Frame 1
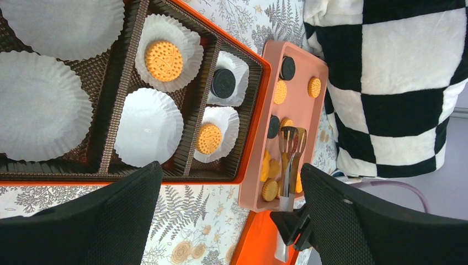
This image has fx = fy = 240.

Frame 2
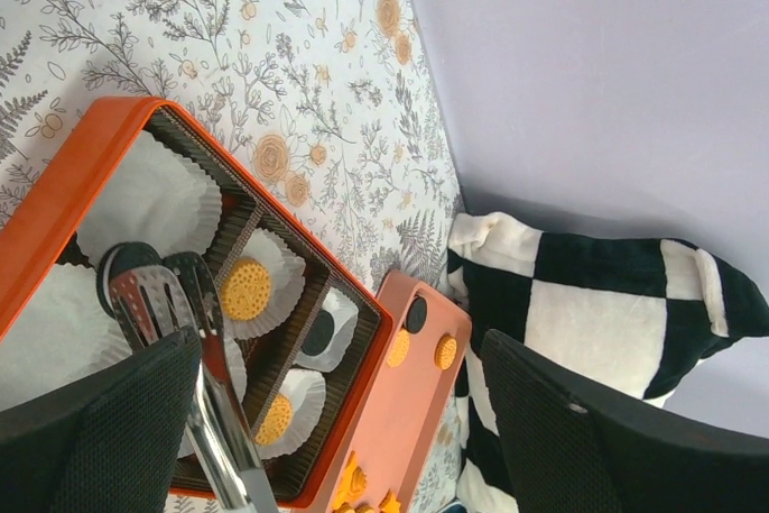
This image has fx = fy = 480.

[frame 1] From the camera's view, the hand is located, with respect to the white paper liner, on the right.
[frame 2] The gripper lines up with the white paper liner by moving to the left.
